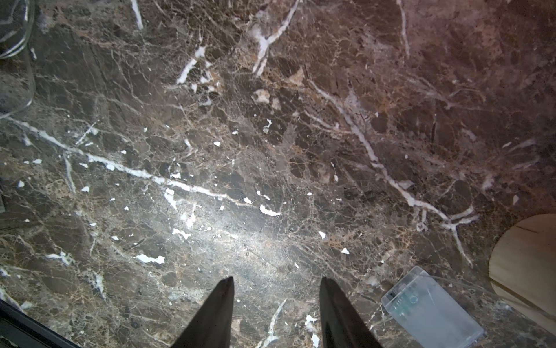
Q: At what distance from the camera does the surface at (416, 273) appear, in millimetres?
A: 187 millimetres
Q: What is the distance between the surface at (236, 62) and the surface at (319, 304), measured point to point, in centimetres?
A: 23.9 centimetres
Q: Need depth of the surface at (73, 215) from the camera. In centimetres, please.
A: 20.4 centimetres
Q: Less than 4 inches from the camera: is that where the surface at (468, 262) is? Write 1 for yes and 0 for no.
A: 0
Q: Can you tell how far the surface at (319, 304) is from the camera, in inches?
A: 8.0 inches
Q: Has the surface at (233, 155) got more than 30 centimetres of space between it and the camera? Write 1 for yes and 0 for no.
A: 0
